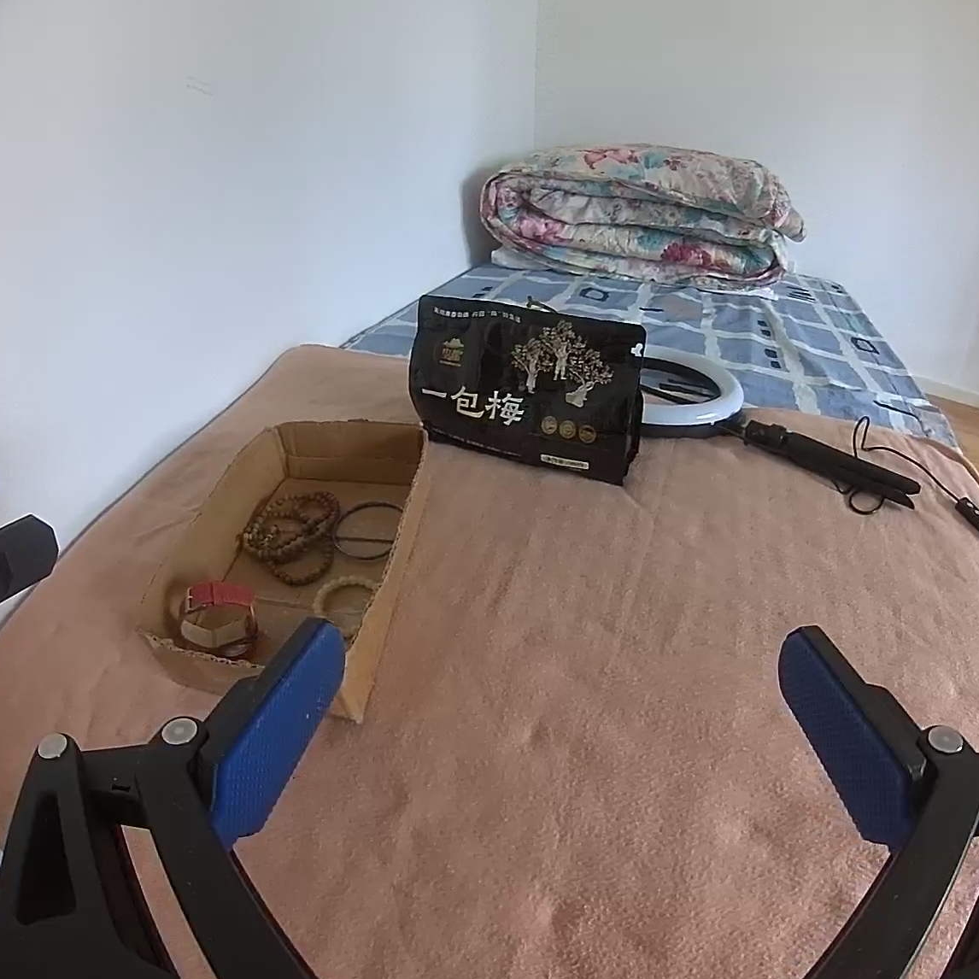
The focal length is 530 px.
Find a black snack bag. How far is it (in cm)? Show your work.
Pixel: (531, 386)
Edge pixels: (515, 459), (539, 309)
Size in pixels = sqrt((539 - 515)**2 + (459 - 309)**2) = 152 px
Actual size ~ 14.5 cm
Depth = focal length * actual size / size in pixels = 530 * 14.5 / 152 = 50.6 cm
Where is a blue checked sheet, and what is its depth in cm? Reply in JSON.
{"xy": [801, 351], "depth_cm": 84.4}
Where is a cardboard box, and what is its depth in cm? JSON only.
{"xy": [355, 459], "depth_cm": 46.9}
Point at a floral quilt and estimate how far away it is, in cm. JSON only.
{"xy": [645, 212], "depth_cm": 107.3}
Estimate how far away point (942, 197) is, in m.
1.154
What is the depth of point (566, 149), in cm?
105.0
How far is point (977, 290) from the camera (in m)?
1.261
